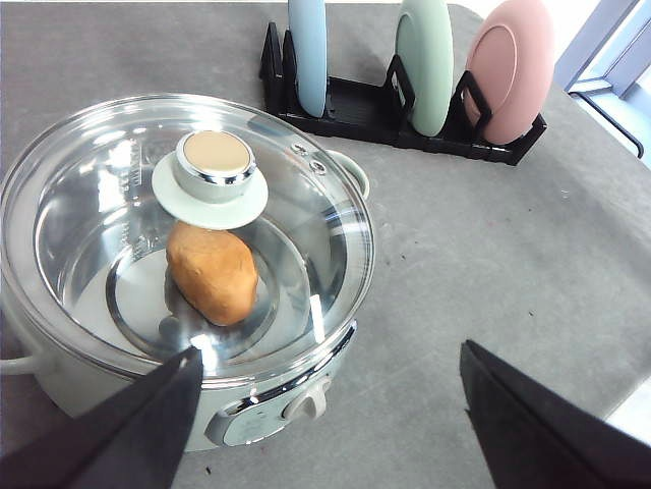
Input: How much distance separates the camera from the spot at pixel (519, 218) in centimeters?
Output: 66.6 centimetres
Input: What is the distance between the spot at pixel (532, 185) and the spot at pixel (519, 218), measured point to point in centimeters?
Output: 9.4 centimetres
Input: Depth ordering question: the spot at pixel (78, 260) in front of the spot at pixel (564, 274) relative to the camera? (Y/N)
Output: Y
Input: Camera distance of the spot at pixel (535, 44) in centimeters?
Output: 57.9 centimetres
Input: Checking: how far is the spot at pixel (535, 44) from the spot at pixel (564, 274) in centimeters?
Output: 29.8 centimetres
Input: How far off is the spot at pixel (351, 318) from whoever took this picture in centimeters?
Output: 30.6 centimetres
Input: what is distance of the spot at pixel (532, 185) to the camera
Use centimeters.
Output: 72.9 centimetres
